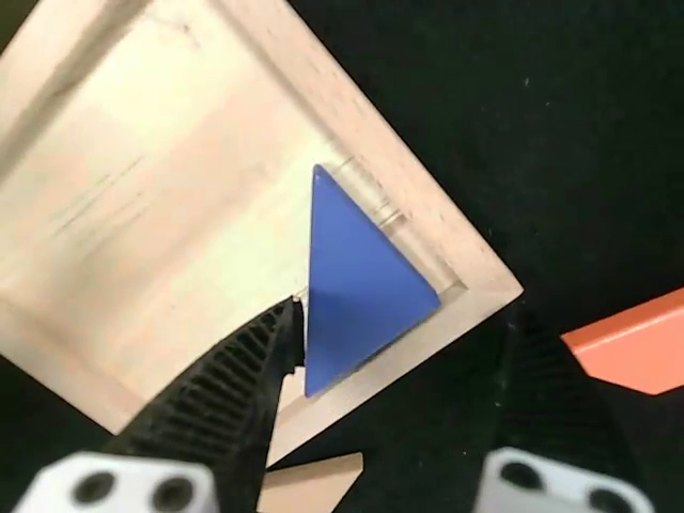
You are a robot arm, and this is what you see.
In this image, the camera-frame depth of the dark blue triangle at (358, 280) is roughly 141mm.
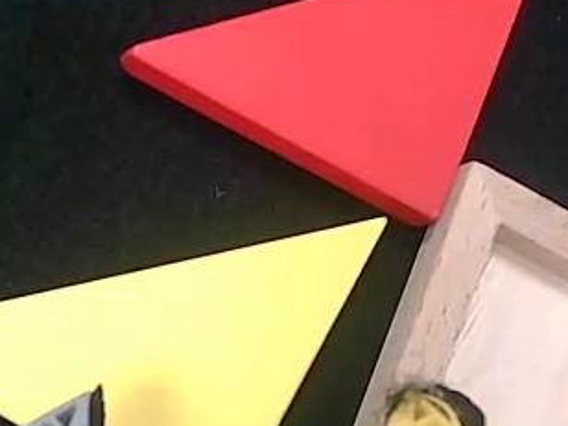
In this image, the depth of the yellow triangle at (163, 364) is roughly 142mm.
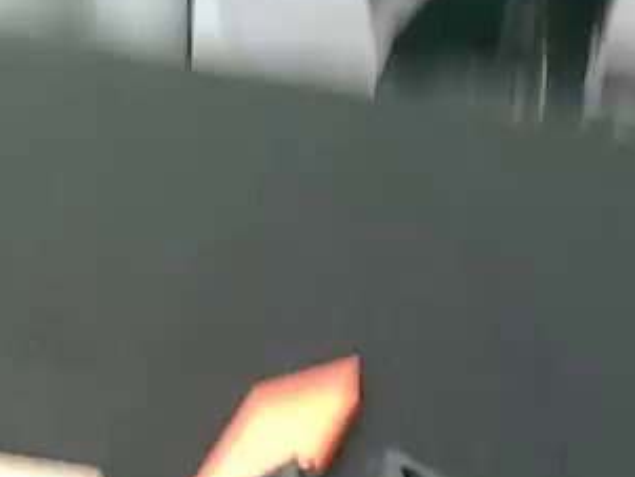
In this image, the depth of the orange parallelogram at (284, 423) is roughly 295mm.
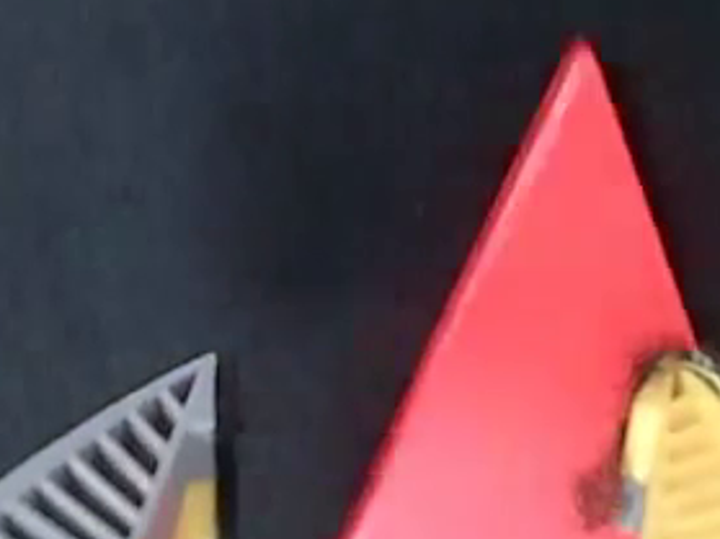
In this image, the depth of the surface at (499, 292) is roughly 113mm.
